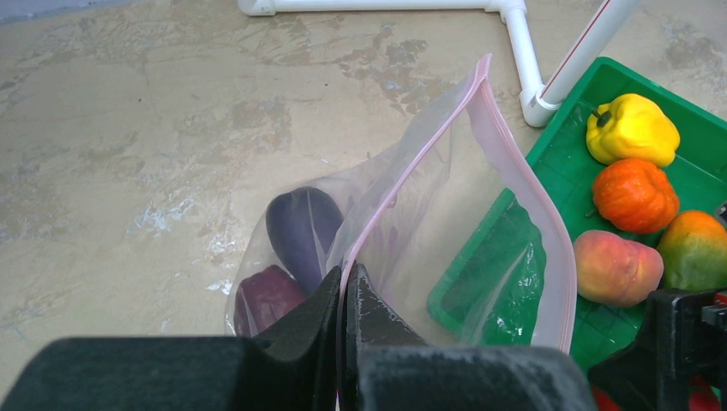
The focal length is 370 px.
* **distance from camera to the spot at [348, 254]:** 14 centimeters.
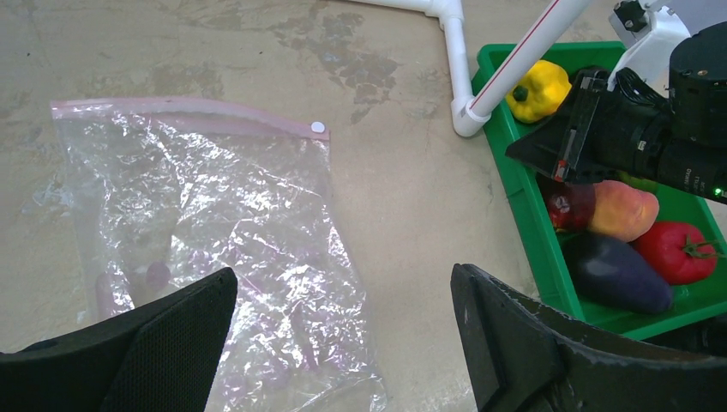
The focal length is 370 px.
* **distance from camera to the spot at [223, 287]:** 12 centimeters.
